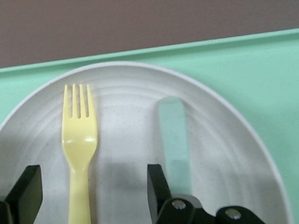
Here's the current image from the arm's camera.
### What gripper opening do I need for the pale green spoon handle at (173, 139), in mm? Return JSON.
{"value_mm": 16}

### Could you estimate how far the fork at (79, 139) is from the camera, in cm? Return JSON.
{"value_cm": 20.2}

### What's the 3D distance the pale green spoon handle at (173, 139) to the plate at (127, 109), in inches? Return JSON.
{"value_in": 1.6}

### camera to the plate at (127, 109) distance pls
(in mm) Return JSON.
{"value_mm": 207}

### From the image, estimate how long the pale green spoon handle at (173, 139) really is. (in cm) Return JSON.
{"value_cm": 6.1}

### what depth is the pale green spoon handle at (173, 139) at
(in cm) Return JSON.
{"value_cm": 18.3}

